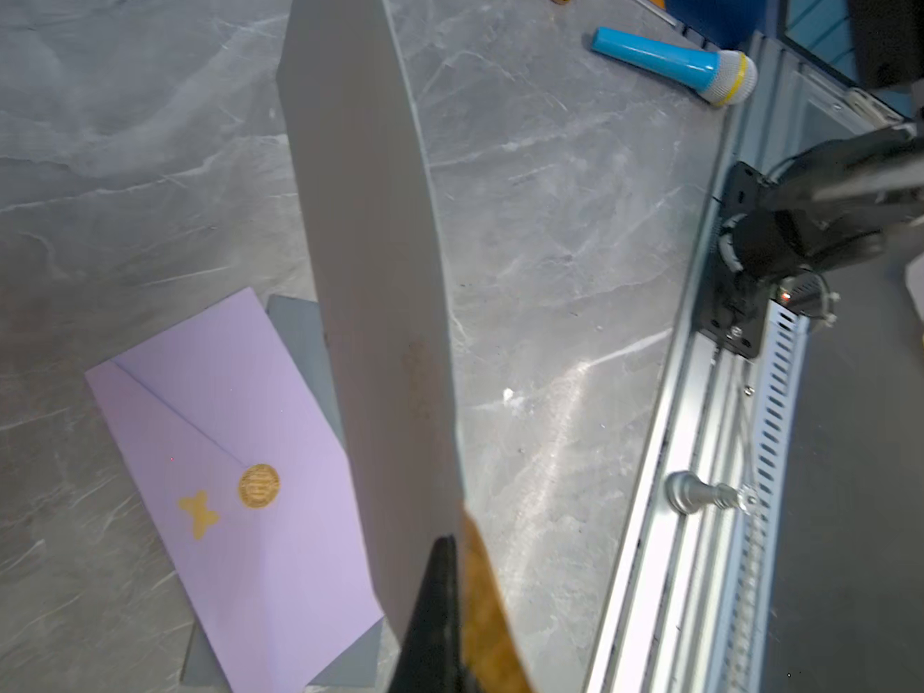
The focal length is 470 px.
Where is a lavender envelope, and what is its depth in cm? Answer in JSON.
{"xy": [204, 397], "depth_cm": 30.5}
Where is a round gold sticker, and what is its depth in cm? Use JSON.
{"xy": [260, 484], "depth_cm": 29.6}
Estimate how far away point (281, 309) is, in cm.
33.7
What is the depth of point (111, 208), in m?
0.329
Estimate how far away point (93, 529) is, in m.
0.274
